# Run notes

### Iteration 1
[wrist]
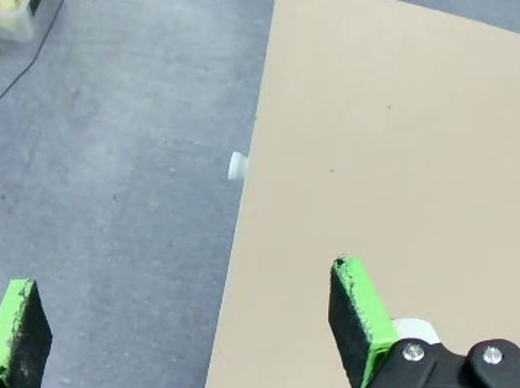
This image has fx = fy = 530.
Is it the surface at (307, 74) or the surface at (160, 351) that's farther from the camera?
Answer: The surface at (160, 351)
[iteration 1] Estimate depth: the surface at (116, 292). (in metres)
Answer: 1.32 meters

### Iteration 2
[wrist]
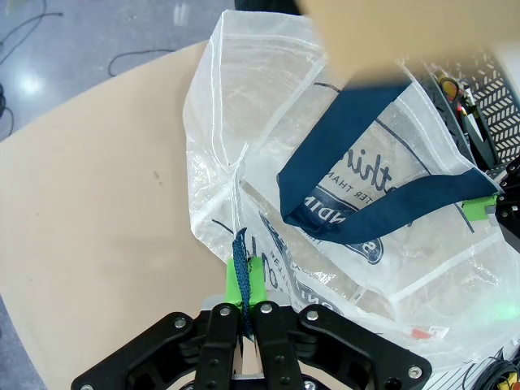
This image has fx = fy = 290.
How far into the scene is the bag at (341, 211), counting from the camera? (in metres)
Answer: 0.26 meters
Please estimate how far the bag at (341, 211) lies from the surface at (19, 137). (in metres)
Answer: 0.47 meters
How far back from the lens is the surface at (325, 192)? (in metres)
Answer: 0.25 meters
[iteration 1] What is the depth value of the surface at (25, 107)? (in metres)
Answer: 1.47 meters
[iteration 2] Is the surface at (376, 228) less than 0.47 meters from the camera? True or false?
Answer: True
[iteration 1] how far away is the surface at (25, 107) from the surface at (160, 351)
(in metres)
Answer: 0.83 meters
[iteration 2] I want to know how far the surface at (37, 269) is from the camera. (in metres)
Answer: 0.32 meters
